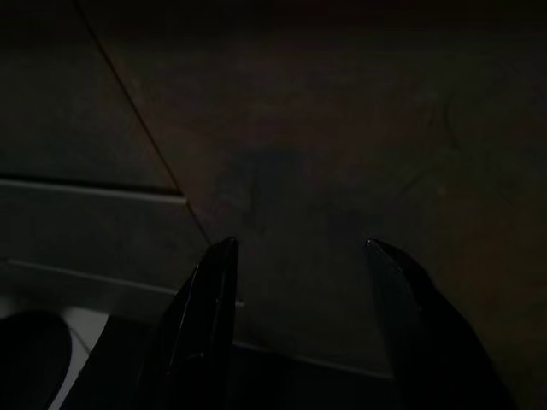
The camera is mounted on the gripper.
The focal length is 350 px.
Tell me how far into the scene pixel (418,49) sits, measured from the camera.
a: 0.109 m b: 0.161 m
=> b
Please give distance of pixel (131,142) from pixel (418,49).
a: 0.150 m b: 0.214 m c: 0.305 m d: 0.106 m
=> b
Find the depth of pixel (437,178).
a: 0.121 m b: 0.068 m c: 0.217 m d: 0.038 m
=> c
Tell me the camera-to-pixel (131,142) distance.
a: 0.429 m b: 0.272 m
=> b
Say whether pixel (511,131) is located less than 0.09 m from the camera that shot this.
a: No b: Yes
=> a
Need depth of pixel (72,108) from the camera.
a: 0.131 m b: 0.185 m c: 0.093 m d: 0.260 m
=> d
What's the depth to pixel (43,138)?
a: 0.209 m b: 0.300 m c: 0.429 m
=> b
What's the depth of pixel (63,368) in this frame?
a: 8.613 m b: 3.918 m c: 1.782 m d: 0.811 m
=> d
